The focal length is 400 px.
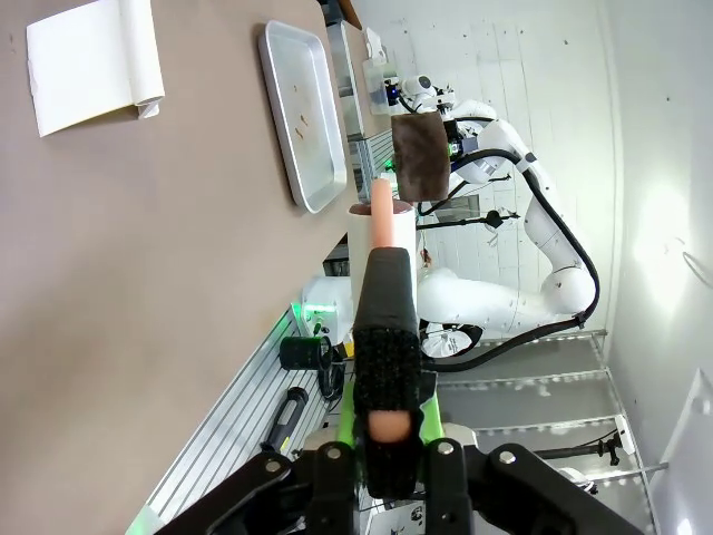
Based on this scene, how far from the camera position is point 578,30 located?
104.42 inches

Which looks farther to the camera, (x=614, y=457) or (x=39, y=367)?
(x=614, y=457)

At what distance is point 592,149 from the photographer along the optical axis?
3.066 metres

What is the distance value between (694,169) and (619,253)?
1561 mm

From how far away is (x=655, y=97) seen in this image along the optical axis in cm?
209.2

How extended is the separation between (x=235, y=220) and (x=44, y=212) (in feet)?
0.953

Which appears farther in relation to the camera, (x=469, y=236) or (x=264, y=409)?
(x=469, y=236)

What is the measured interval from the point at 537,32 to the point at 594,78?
0.632m

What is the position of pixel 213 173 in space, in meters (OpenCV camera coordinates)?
(-0.183, -0.126, 0.479)

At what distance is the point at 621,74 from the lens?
254.3 centimetres

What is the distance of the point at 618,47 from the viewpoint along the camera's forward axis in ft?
7.972

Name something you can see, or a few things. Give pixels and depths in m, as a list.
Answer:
- lint roller (384,251): 0.165 m

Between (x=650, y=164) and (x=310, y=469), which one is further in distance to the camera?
(x=650, y=164)

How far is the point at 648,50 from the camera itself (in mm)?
1984

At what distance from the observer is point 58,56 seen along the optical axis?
223 mm

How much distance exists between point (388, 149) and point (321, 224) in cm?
174.8

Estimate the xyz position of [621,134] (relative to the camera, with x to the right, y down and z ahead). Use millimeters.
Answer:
(2280, -1204, 2841)

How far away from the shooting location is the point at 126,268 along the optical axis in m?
0.336
